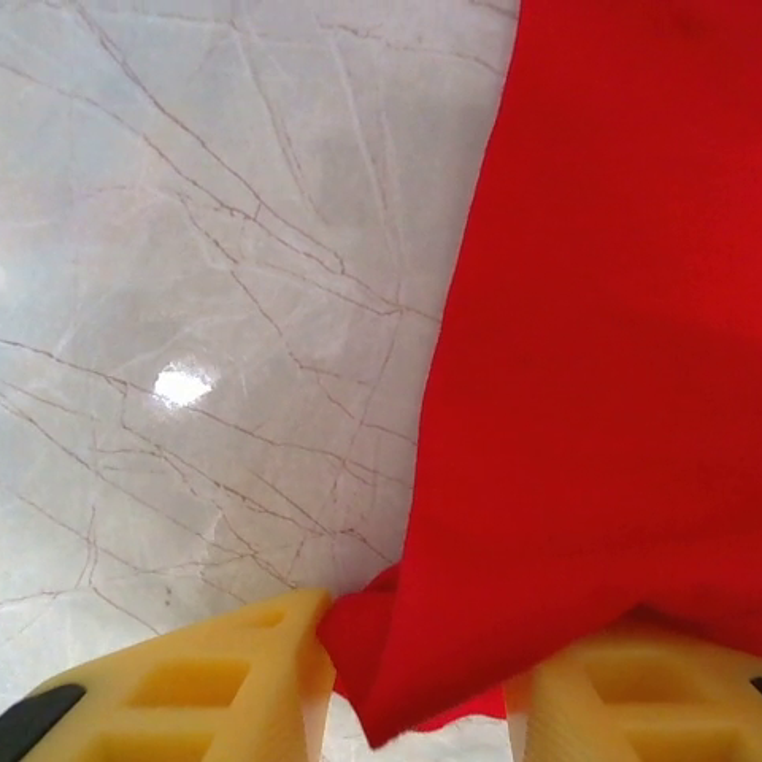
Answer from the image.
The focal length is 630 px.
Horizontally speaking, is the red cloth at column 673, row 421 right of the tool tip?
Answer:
Yes.
